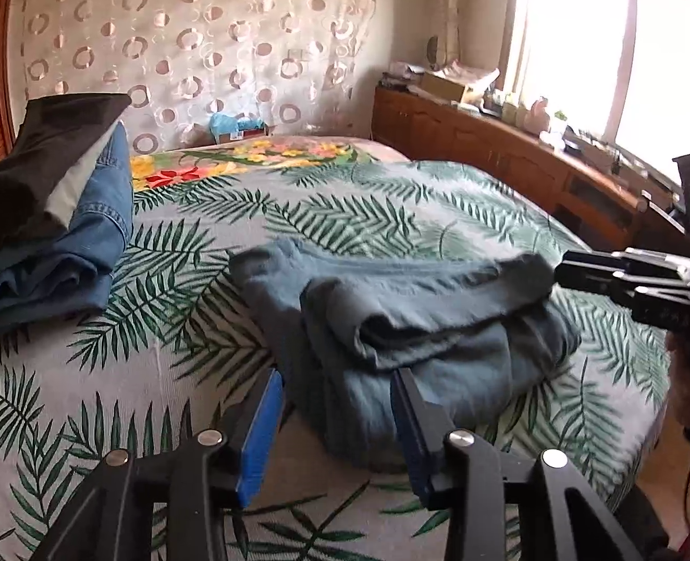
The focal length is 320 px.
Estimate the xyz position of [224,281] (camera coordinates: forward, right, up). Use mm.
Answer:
(228, -89, 0)

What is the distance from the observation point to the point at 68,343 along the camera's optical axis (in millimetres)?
161

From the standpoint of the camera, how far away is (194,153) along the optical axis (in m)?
1.145

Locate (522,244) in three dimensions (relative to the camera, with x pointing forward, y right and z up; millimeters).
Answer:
(334, 207, 45)

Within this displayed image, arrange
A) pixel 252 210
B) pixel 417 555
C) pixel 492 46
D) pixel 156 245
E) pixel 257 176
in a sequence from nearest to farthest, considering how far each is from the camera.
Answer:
pixel 417 555, pixel 156 245, pixel 252 210, pixel 257 176, pixel 492 46

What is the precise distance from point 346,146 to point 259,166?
0.465 meters

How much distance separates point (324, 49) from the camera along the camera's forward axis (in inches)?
66.48

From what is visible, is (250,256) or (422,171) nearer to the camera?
(250,256)

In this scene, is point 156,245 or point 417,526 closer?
point 417,526

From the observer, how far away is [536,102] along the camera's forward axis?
4.377 feet

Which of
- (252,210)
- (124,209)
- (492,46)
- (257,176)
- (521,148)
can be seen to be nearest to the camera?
(124,209)

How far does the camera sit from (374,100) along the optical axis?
2076 millimetres

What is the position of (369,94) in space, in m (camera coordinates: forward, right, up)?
(2.031, 0.179, 1.332)

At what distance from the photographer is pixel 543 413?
0.167m

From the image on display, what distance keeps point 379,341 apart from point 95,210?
7.69 inches

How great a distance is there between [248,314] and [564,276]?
0.234 meters

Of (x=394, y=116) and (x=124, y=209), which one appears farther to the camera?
(x=394, y=116)

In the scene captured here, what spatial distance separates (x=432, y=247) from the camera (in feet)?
0.971

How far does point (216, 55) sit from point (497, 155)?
65.55 inches

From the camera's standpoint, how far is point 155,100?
1.437 metres

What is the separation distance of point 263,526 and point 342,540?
0.035 meters

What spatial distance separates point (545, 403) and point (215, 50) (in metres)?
2.105

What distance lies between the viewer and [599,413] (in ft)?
0.545
